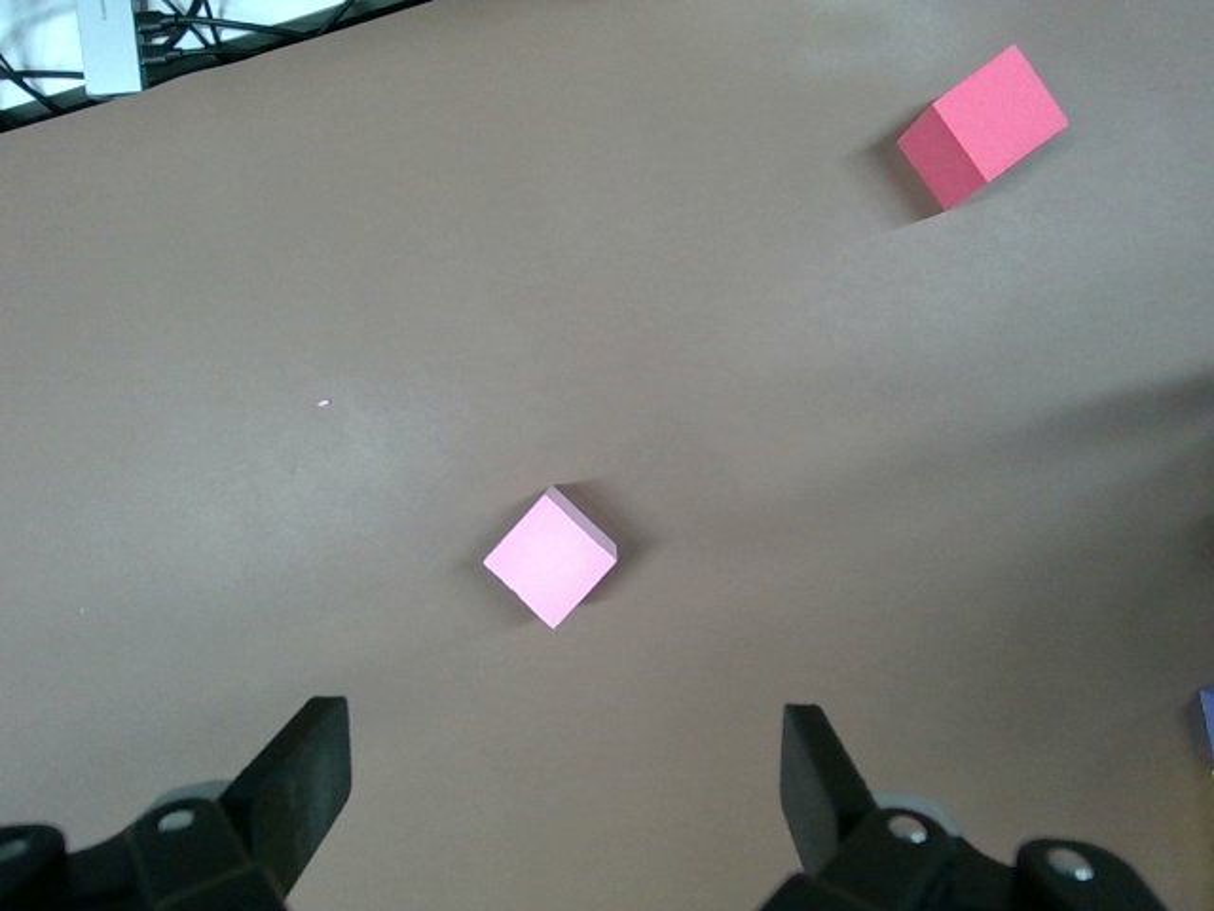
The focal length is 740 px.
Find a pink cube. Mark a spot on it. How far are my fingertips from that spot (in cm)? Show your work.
Where the fingertips would meet: at (566, 741), depth ≈ 16.4 cm
Pink cube: at (1000, 112), depth ≈ 44.3 cm
Ahead = object depth − fingertip depth = 44.3 − 16.4 = 27.9 cm
Right of the fingertips ≈ 24.6 cm
Down from the fingertips ≈ -27.6 cm
Total distance = √(ahead² + right² + down²) = √(27.9² + 24.6² + (-27.6)²) = 46.3 cm
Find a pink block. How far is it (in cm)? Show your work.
Location: (554, 555)
Edges: (517, 524), (588, 590)
Size in the image = √((588 − 517)² + (590 − 524)²) = 97 px
Actual size ≈ 6.1 cm
Distance from the camera = focal length × actual size / size in the image = 740 × 6.1 / 97 = 46.5 cm
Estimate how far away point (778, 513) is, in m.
0.52
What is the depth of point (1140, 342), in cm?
50.9
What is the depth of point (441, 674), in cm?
52.9
